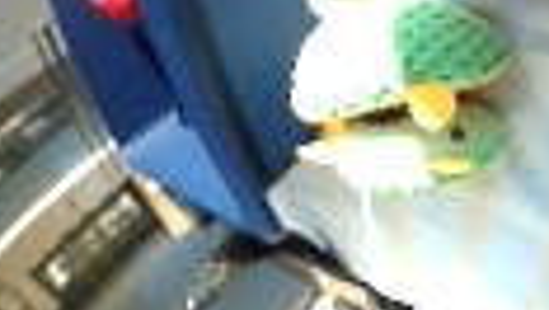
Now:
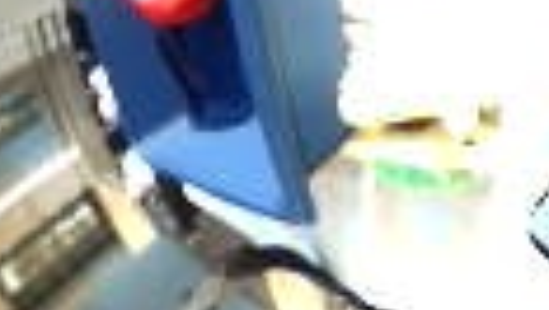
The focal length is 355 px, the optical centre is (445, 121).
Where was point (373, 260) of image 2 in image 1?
[379, 253]
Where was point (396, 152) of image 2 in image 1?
[368, 158]
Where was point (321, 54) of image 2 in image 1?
[274, 36]
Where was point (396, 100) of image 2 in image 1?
[350, 91]
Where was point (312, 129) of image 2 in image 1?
[270, 126]
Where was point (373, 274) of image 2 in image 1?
[382, 266]
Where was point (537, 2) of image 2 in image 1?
out of view
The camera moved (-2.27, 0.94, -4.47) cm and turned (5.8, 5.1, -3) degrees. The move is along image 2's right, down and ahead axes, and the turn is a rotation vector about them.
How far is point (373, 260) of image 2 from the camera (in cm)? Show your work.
In image 1: (379, 253)
Lens distortion: too large to triangulate
Depth by eye ≈ 34.4 cm
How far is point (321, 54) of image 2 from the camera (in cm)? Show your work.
In image 1: (274, 36)
Lens distortion: too large to triangulate
Depth by eye ≈ 20.2 cm
